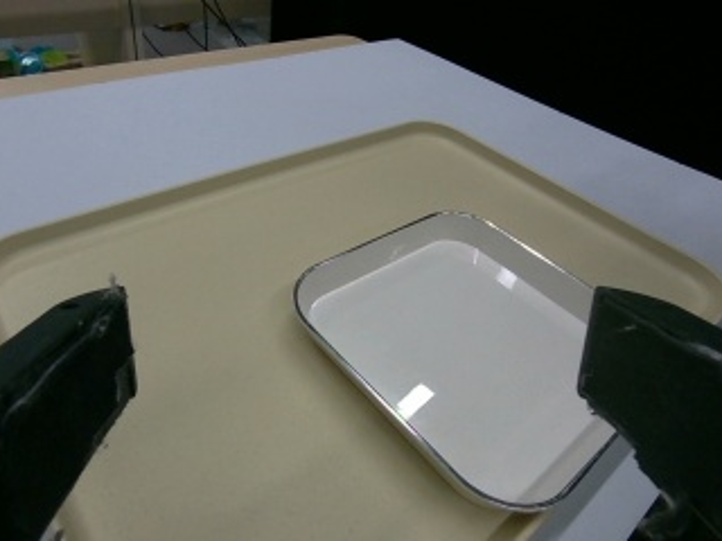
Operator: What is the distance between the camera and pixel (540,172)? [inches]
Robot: 15.7 inches
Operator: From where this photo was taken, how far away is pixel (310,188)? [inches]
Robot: 14.0 inches
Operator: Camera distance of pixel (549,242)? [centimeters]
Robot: 35.6 centimeters
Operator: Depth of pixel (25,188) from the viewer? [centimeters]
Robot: 29.7 centimeters
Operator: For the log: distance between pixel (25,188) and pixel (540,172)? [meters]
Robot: 0.371 meters
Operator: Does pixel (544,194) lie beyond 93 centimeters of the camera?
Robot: no
